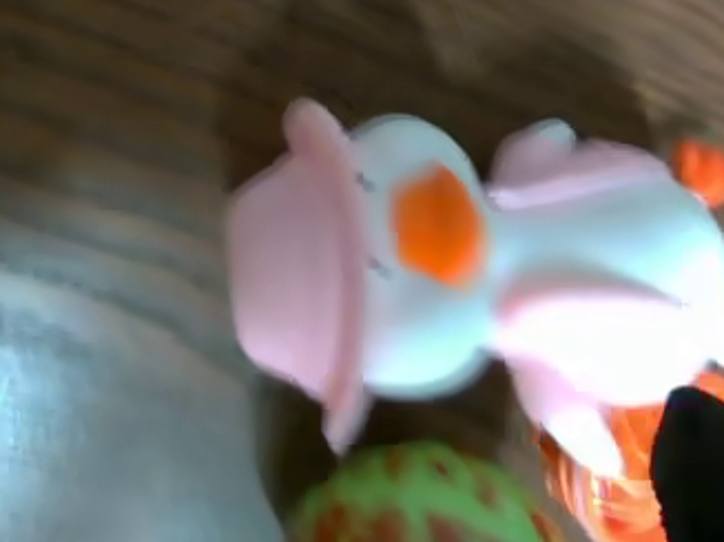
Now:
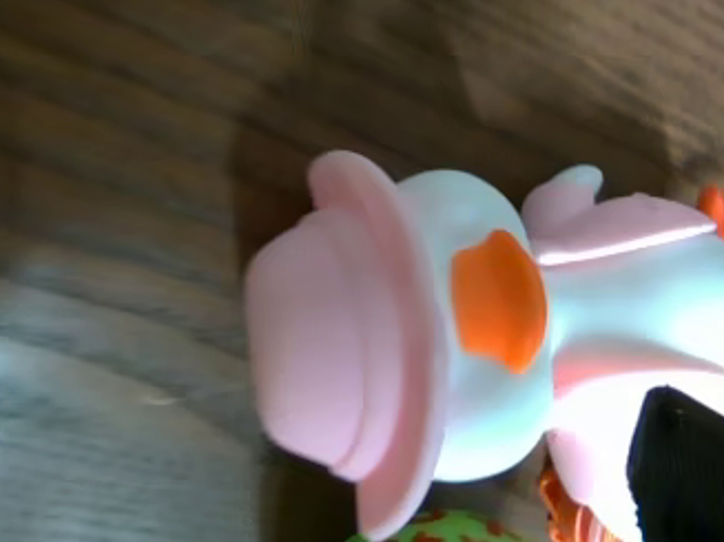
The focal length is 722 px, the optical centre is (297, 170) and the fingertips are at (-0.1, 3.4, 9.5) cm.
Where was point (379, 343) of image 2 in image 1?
[324, 267]
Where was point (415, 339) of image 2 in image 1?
[349, 259]
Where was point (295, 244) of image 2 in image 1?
[261, 187]
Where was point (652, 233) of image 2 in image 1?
[607, 177]
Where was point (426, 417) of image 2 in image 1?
[359, 326]
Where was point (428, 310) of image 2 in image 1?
[360, 233]
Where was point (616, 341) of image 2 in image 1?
[564, 271]
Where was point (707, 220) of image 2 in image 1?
[664, 167]
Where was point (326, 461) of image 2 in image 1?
[289, 377]
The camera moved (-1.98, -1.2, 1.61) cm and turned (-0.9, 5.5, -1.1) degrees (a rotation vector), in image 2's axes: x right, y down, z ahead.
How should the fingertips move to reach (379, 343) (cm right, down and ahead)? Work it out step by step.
Match in image 1: (324, 267)
Lens distortion: small
Without the rotation = (324, 267) rotated by (0.9, -5.5, 1.1) degrees = (253, 255)
Shift in x = 253 - 379 = -126 px
Pixels from centre = 253 - 297 = -44 px
Depth = (focal length · move right - pixels from centre · move ahead) / shift = (722 · (-1.98) - (-44) · 1.61) / (-126) = (-1429.56 - (-70.84)) / (-126) = -1358.72 / (-126) = 10.8 cm
Right of the camera = (x - centre x) · depth / focal length = (379 - 297) · 10.8 / 722 = 1.2 cm
Down from the camera = (y - centre y) · depth / focal length = (343 - 170) · 10.8 / 722 = 2.6 cm
From the fingertips = (right, down, depth) - fingertips = (1.2, 2.6, 10.8) - (-0.1, 3.4, 9.5) = (1.3, -0.8, 1.3) cm
If I closed now, would that point be between the fingertips? maybe
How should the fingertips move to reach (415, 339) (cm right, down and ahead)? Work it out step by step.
Match in image 1: (349, 259)
Lens distortion: small
Without the rotation = (349, 259) rotated by (0.9, -5.5, 1.1) degrees = (278, 248)
Shift in x = 278 - 415 = -137 px
Pixels from centre = 278 - 297 = -19 px
Depth = (focal length · move right - pixels from centre · move ahead) / shift = (722 · (-1.98) - (-19) · 1.61) / (-137) = (-1429.56 - (-30.59)) / (-137) = -1398.97 / (-137) = 10.2 cm
Right of the camera = (x - centre x) · depth / focal length = (415 - 297) · 10.2 / 722 = 1.7 cm
Down from the camera = (y - centre y) · depth / focal length = (339 - 170) · 10.2 / 722 = 2.4 cm
From the fingertips = (right, down, depth) - fingertips = (1.7, 2.4, 10.2) - (-0.1, 3.4, 9.5) = (1.8, -1.0, 0.7) cm
If I closed now, would that point be between the fingertips? maybe
